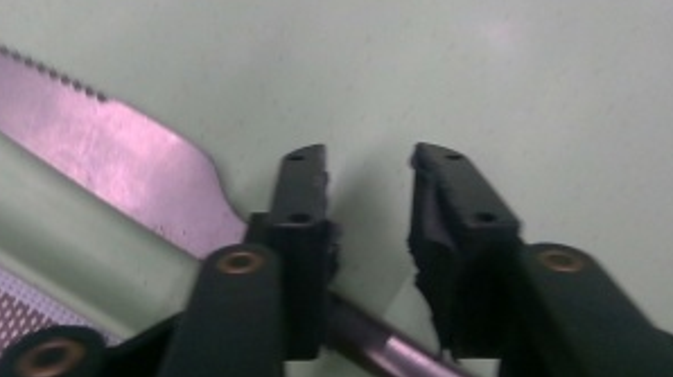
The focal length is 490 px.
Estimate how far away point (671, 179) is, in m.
0.128
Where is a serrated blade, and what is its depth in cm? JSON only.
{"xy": [123, 154], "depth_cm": 11.6}
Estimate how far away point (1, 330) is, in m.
0.107
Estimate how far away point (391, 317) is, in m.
0.116
